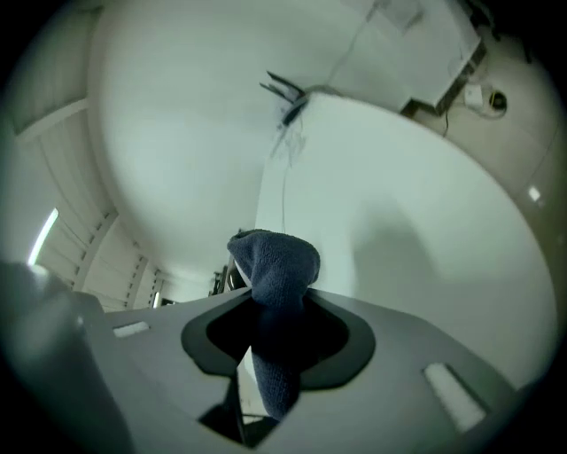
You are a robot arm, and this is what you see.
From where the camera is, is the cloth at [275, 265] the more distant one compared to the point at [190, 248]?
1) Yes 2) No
2
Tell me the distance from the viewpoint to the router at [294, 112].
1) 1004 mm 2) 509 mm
2
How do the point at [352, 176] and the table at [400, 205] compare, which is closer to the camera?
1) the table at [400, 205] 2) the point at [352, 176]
1
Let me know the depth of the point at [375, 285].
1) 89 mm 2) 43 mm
1
